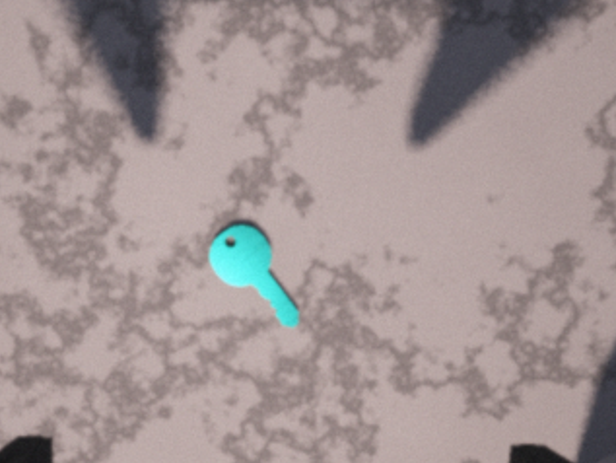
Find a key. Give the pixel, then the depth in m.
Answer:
(251, 267), 0.203 m

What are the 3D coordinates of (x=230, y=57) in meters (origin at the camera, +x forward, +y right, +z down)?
(0.191, -0.025, -0.054)

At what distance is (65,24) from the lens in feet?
0.598

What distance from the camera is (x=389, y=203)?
208 millimetres

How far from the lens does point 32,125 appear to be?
187mm

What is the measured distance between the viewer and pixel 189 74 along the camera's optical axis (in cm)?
19.1

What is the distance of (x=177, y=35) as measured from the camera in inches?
7.39

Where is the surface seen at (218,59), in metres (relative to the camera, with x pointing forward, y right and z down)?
(0.191, -0.028, -0.054)

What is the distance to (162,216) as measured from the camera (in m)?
0.199

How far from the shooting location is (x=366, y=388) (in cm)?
22.1

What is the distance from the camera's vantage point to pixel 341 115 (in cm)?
20.0
